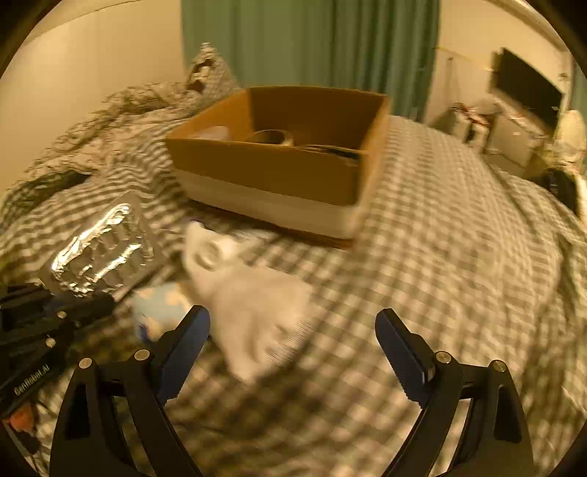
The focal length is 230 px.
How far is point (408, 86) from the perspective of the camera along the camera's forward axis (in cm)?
146.3

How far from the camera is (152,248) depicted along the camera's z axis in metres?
0.16

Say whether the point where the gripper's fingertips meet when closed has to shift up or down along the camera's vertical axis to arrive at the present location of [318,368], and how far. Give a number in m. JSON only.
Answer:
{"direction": "down", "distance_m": 0.050}

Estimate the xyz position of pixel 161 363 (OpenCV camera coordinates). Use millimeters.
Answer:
(-46, 41, 62)

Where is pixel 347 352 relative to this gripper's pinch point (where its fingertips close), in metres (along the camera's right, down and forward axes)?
(0.039, 0.041, 0.020)

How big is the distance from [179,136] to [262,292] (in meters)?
0.21

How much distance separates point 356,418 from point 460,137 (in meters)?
1.79

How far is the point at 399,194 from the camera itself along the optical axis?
0.864 ft

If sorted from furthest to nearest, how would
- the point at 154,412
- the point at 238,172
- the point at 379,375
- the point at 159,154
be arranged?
the point at 159,154, the point at 238,172, the point at 379,375, the point at 154,412

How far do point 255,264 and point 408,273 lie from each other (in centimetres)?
14.3

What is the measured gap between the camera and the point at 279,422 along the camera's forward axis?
0.12 meters

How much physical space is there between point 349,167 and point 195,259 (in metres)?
0.13

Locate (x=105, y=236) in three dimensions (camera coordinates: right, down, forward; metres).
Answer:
(-0.131, -0.007, 0.118)

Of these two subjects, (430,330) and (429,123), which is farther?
(429,123)

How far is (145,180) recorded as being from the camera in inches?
10.98

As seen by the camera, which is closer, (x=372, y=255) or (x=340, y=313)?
(x=340, y=313)

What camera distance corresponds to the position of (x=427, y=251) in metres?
0.21

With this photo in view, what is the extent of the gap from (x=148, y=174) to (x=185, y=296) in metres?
0.23

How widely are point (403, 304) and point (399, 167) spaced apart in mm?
229

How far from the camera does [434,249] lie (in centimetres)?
21.5

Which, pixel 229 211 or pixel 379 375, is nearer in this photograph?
pixel 379 375

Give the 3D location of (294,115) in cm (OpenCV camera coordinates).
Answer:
(0.2, -20.2, 31.0)

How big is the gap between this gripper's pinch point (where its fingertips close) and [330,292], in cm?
6.3

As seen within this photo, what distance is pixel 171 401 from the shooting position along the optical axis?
126 millimetres

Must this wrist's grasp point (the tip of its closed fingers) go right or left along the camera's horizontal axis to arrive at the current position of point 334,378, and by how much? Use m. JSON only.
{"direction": "right", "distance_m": 0.027}

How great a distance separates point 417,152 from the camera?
33.7 centimetres

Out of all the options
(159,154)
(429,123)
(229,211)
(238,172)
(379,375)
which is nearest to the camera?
(379,375)
